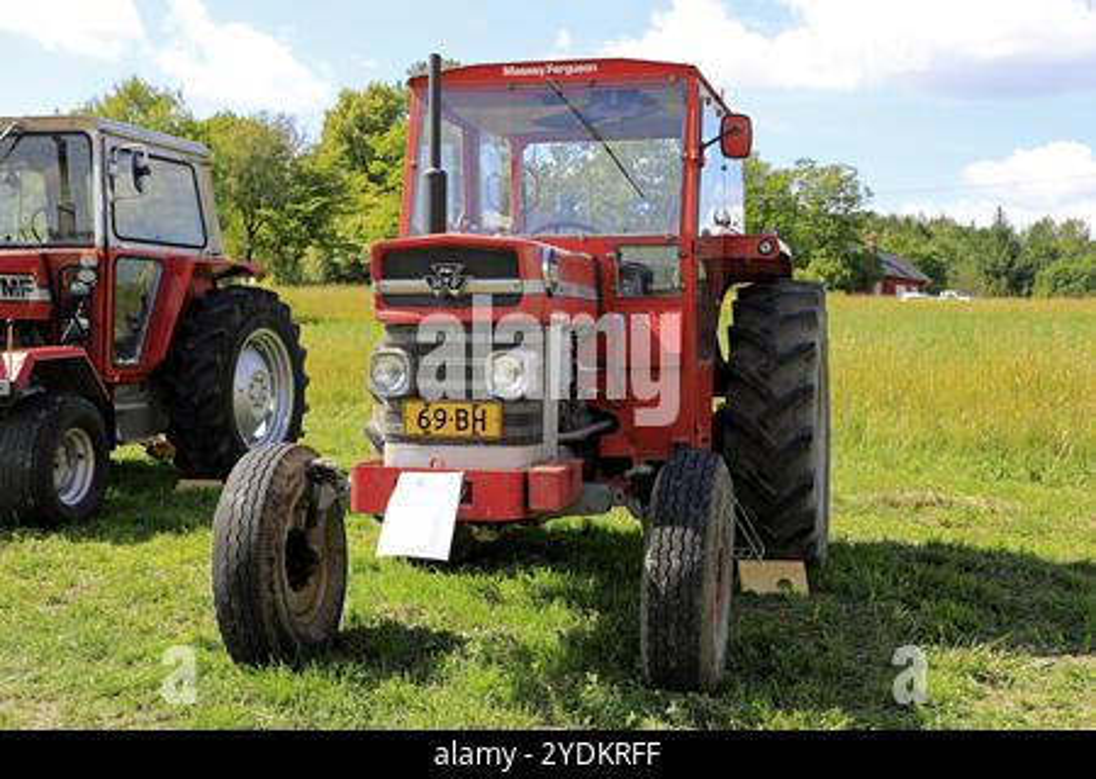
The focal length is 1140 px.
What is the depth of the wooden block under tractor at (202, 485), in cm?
741.4
